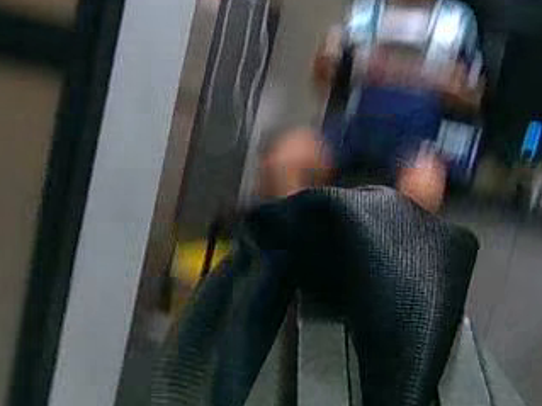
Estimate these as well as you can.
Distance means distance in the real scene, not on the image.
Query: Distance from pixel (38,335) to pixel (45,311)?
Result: Straight line: 38 mm.
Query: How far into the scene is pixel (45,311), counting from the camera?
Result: That's 1057 mm.
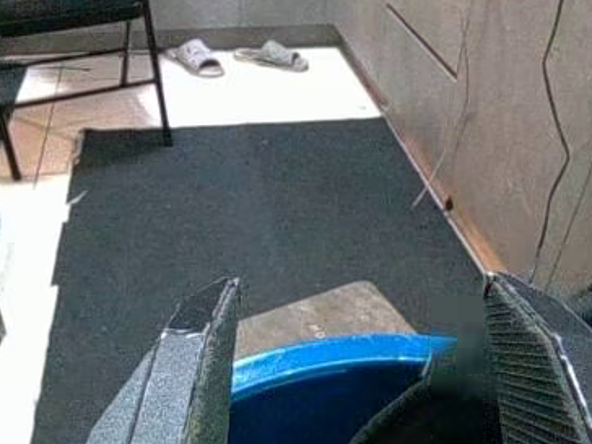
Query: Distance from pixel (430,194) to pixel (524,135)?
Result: Straight line: 375 mm.
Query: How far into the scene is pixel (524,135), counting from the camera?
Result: That's 1135 mm.
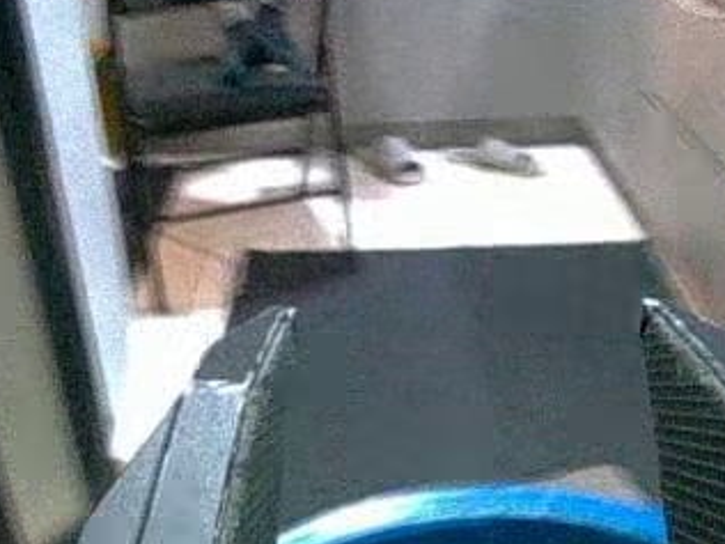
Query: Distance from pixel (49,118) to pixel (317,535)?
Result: Straight line: 822 mm.
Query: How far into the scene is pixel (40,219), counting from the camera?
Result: That's 1026 mm.
